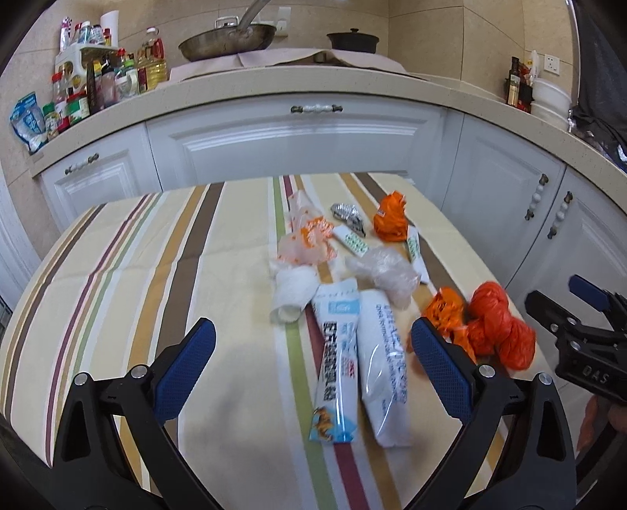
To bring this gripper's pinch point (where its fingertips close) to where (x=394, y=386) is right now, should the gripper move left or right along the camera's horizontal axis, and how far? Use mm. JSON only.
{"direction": "right", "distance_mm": 55}

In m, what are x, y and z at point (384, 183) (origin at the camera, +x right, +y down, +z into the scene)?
(0.132, -0.131, 0.431)

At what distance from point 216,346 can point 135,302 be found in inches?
4.90

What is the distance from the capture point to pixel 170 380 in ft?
0.216

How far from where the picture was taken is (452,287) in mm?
236

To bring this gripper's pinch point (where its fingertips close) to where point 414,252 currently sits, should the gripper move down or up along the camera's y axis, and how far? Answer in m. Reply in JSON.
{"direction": "up", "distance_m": 0.036}

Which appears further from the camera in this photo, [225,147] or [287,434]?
[225,147]

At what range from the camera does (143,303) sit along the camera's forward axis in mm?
214

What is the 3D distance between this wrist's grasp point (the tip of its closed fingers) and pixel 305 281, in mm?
71

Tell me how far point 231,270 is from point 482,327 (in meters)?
0.260

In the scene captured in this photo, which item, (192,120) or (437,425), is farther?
(192,120)

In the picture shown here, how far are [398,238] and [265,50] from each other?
0.591 meters

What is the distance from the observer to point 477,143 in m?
0.502

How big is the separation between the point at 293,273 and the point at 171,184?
1.574ft

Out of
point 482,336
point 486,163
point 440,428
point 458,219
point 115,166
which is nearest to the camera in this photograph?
point 440,428

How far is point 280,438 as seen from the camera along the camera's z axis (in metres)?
0.132

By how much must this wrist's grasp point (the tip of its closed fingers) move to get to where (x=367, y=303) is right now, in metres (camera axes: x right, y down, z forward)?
(0.045, 0.007, 0.064)

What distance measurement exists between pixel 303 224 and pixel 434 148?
59.1 centimetres

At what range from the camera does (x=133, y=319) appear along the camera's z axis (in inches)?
7.77

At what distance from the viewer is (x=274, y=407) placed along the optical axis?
0.150 meters

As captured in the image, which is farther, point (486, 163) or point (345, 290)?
point (486, 163)

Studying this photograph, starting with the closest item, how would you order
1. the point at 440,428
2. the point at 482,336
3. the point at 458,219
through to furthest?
1. the point at 440,428
2. the point at 482,336
3. the point at 458,219

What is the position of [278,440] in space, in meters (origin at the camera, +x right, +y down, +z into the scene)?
(-0.025, 0.131, 0.130)

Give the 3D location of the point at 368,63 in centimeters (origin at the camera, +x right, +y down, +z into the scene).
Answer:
(16.1, -55.9, 53.8)

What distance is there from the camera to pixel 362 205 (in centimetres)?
36.4

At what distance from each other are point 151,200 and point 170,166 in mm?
123

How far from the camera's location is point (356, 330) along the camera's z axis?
18.5cm
